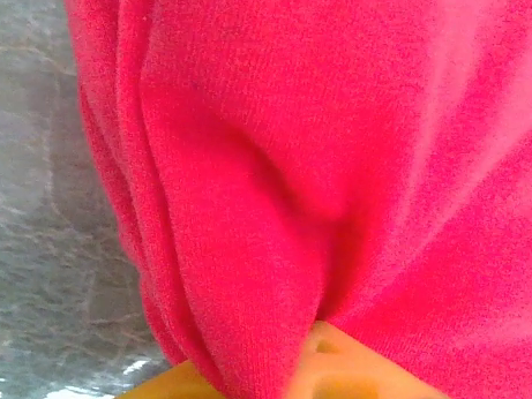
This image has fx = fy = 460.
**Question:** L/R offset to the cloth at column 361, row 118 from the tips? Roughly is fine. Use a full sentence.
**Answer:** With respect to the gripper tips, the lateral displacement of the cloth is 2 cm right.

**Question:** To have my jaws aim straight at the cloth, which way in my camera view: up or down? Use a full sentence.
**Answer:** From the wrist cam's viewpoint, getting the tool on the cloth means going up.

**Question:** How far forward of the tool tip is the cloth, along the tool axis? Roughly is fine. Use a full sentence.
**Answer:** Along the tool axis, the cloth sits beyond the tool tip by 2 cm.

